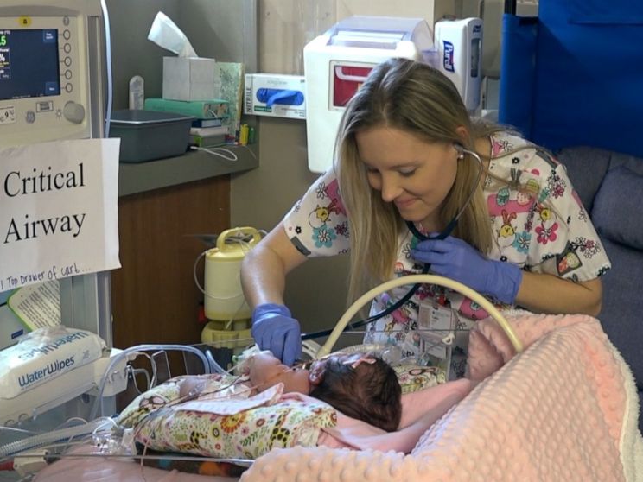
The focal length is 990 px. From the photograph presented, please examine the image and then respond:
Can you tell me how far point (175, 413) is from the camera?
1.29 meters

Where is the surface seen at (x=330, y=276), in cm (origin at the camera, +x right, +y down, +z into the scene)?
(3, 11, 306)

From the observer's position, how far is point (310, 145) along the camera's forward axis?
2861mm

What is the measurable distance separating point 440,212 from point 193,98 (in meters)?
1.42

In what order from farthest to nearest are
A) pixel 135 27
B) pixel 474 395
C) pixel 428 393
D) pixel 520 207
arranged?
pixel 135 27
pixel 520 207
pixel 428 393
pixel 474 395

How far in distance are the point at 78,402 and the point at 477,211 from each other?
742mm

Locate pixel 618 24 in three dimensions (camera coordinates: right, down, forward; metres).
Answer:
(0.72, -0.52, 2.35)

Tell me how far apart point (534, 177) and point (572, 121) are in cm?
78

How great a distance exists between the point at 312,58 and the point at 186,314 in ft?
2.87

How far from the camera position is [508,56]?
7.97ft

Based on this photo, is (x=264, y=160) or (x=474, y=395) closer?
(x=474, y=395)

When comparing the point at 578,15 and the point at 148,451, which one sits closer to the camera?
the point at 148,451

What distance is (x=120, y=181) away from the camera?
257 centimetres

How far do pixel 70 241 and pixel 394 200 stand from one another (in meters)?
0.52

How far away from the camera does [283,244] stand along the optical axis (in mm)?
1916

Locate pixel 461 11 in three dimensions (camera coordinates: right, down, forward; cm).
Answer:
(41, -66, 284)

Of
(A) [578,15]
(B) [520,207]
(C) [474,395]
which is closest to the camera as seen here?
(C) [474,395]

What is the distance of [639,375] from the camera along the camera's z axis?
7.25ft

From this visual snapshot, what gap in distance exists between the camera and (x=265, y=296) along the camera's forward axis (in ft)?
5.79

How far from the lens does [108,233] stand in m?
1.60

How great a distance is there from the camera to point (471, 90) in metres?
2.64

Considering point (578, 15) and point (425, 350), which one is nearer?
point (425, 350)

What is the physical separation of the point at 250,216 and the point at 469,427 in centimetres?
218
